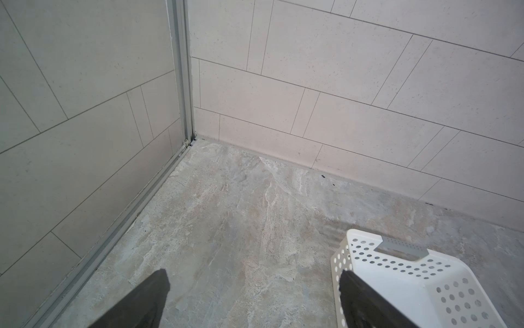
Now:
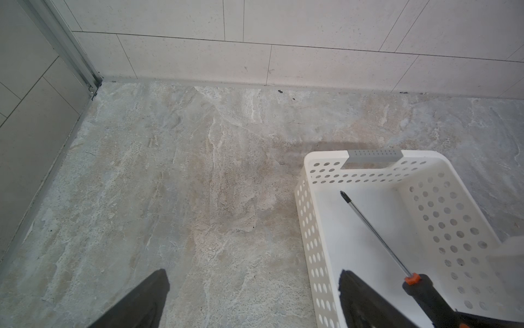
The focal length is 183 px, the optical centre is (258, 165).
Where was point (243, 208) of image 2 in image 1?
[286, 260]
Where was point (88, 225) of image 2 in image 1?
[170, 235]
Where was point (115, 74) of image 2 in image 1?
[205, 135]
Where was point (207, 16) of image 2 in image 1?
[283, 117]
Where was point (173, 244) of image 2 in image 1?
[228, 271]
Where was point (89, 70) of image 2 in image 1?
[191, 129]
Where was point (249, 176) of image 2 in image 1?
[293, 235]
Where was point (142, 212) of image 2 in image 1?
[209, 237]
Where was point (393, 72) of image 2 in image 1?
[418, 185]
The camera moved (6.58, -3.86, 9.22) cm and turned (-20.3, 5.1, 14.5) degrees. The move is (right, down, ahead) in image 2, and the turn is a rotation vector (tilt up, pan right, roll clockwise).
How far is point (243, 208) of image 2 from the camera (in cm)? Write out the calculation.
Same point in image 1: (286, 260)
Lens distortion: small, but non-square pixels can throw off triangulation
Depth ≈ 28.0 cm
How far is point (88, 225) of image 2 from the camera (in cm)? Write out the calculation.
Same point in image 1: (170, 235)
Lens distortion: small
Without the rotation = (170, 235) rotated by (20.3, -5.1, -14.5) degrees = (170, 189)
Disparity in x = 170 - 88 = 82 px
Pixels from centre = 170 - 258 = -88 px
Depth = (focal length · move right - pixels from centre · move ahead) / disparity = (183 · 6.58 - (-88) · 9.22) / 82 = (1204.14 - (-811.36)) / 82 = 2015.5 / 82 = 24.6 cm
